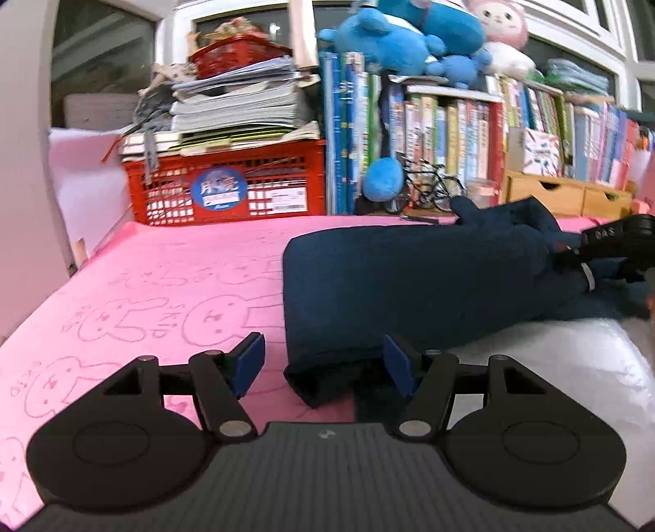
Question: How far apart, point to point, are point (296, 114) and point (269, 22)? [cm] Leave out the unit.
Answer: 41

Question: What is the Euclidean distance between point (406, 124) and point (245, 297)? [cm] Leave out the unit.
Answer: 42

Question: Would point (245, 297) be farther from the viewpoint than point (529, 99)? Yes or no?
Answer: no

Question: Is point (269, 22) farther from the camera than point (462, 217), or is it the other way around?
Answer: point (269, 22)

Question: Along the viewing direction, how far away is point (431, 149)? [cm] Leave out the unit.
Answer: 52

Question: need distance point (431, 149) to point (462, 217)
[cm] Leave out the unit.
Answer: 23

Question: Identify the one closer to the camera: point (406, 124) or point (296, 114).
Answer: point (296, 114)

